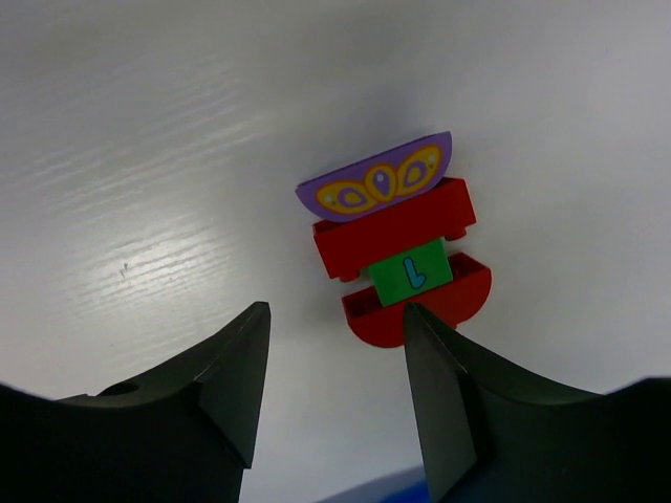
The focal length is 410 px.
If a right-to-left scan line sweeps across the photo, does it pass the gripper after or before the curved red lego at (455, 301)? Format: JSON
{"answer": "after"}
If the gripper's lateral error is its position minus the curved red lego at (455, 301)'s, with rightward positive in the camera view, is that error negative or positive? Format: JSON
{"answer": "negative"}
